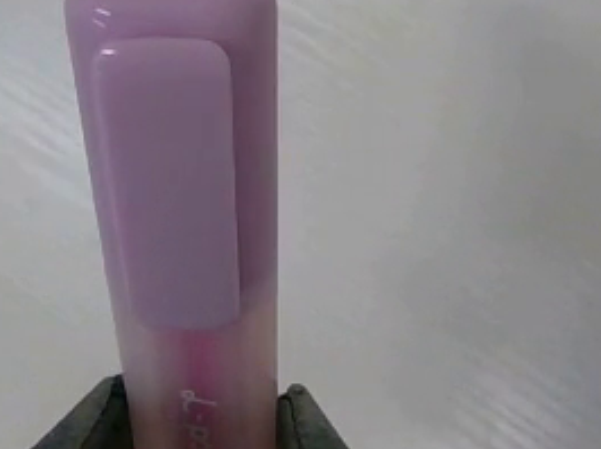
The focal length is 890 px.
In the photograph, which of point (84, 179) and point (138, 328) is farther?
point (84, 179)

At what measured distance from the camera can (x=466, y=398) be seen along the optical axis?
0.26 metres

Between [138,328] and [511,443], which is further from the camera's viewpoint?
[511,443]

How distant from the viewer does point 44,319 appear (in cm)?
29.2

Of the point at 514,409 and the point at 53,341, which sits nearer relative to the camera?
the point at 514,409

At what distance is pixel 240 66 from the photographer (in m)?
0.10

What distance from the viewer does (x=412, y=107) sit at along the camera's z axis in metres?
0.24

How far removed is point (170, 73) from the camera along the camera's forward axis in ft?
0.31

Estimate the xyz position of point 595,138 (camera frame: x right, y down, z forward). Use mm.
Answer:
(73, -21, 228)

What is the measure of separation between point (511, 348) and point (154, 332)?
15.4 cm

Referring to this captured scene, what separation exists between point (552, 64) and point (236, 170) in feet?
0.47

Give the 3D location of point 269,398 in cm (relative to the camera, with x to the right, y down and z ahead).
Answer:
(-0.5, 2.7, 13.4)

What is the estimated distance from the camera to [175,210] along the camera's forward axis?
0.10 metres

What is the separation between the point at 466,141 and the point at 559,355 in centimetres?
6.4

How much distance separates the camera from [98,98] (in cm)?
9.7

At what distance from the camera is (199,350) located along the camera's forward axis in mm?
119

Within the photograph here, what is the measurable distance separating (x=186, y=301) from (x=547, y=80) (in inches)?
5.65
